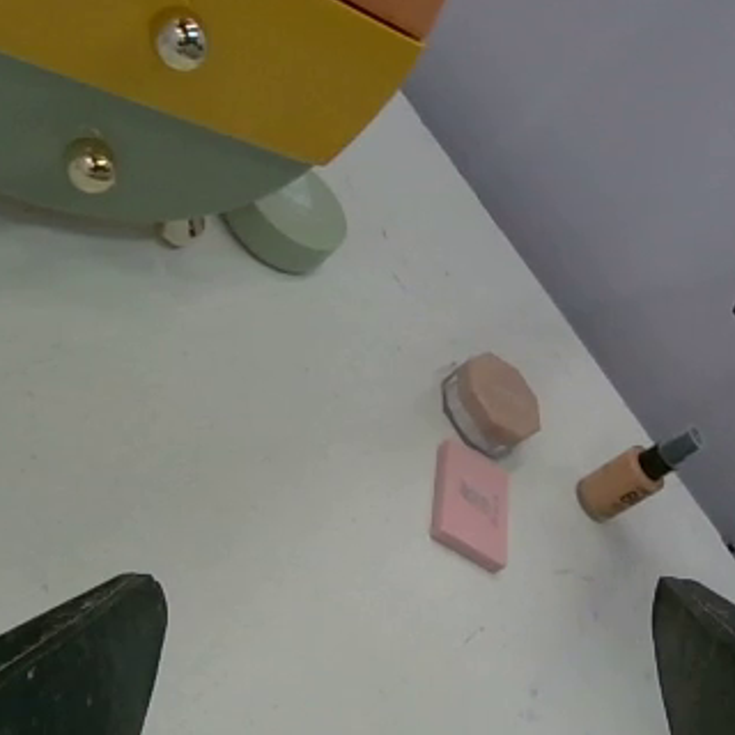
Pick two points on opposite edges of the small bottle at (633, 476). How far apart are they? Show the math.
True size ≈ 9.4 cm
Opposite edges: (582, 506), (699, 438)
Apparent size = √((699 − 582)² + (506 − 438)²) = 135 px
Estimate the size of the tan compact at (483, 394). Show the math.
True size ≈ 6.3 cm
Opposite edges: (463, 363), (516, 444)
Apparent size = √((516 − 463)² + (444 − 363)²) = 97 px
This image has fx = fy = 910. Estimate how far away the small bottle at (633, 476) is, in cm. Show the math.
Depth = focal length × true size ÷ apparent size = 910 × 9.4 ÷ 135 = 63.4 cm
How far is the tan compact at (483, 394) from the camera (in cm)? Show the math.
Depth = focal length × true size ÷ apparent size = 910 × 6.3 ÷ 97 = 59.1 cm
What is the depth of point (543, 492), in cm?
62.8
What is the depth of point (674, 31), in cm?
72.6
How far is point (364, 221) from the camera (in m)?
0.64
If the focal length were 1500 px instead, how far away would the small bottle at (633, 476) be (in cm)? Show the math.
Depth = focal length × true size ÷ apparent size = 1500 × 9.4 ÷ 135 = 104.4 cm
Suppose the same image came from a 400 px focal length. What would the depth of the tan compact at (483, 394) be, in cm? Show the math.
Depth = focal length × true size ÷ apparent size = 400 × 6.3 ÷ 97 = 26.0 cm
